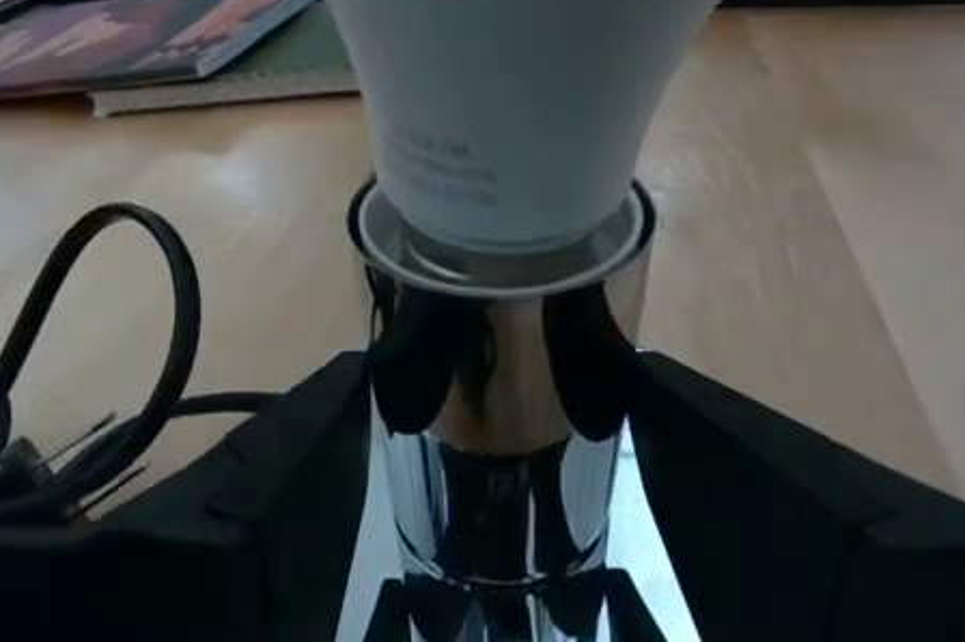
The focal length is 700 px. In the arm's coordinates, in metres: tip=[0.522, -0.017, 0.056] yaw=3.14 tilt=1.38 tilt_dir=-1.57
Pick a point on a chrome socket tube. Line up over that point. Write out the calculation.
Chrome socket tube: at (408, 427)
Where the gripper would land: (499, 576)
Offset right in the image: about -0.014 m
Offset up in the image: about -0.011 m (as if seen from straight overhead; perspective puts the point's pixel above the landing spot)
Image right, in the arm's axes = (cos(yaw), sin(yaw)) = (cos(3.14), sin(3.14)) = (-1.000, 0.002)
Image up, in the arm's axes = (-sin(yaw), cos(yaw)) = (-0.002, -1.000)
Move = offset right * image right + offset up * image up = -0.014 * (-1.000, 0.002) + (-0.011) * (-0.002, -1.000) = (0.014, 0.011) m
Target = tip + move = (0.522, -0.017) + (0.014, 0.011) = (0.536, -0.006) m
Distance to move = sqrt(0.014^2 + 0.011^2) = 0.018 m
Lined up before the move (within 0.02 m)? 0.018 < 0.02, so yes
